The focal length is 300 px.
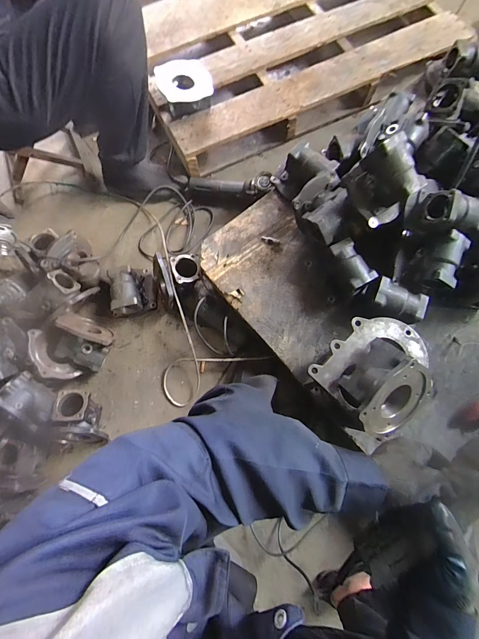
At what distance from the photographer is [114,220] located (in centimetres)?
102.9

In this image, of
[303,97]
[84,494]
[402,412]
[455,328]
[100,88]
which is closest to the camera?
[84,494]

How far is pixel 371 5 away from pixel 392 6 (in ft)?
0.324

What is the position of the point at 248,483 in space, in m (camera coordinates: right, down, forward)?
(0.010, 0.178, 0.326)

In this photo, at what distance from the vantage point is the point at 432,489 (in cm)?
35.7

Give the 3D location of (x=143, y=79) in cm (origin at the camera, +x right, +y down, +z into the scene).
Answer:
(-24.5, -60.9, 78.1)

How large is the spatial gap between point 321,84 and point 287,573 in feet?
4.969

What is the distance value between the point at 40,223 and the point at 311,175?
2.900 ft

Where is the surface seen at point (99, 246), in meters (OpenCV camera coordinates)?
(-0.460, -0.239, 1.007)

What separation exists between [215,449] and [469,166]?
3.018ft

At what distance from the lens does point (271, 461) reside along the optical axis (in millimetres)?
329

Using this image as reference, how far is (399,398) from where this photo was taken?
1.843 ft

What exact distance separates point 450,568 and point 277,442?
0.796ft

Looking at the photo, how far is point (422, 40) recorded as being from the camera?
45.44 inches

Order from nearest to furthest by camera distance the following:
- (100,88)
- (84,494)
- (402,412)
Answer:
1. (84,494)
2. (402,412)
3. (100,88)

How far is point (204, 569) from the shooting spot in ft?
0.884

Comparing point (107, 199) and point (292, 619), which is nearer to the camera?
point (292, 619)

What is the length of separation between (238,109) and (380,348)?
35.68 inches

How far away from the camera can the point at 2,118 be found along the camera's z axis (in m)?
0.697

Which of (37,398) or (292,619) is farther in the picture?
(37,398)

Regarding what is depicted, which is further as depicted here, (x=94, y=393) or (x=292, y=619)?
(x=94, y=393)

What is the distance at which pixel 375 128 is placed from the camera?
2.658 feet

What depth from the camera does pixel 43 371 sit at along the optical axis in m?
0.788
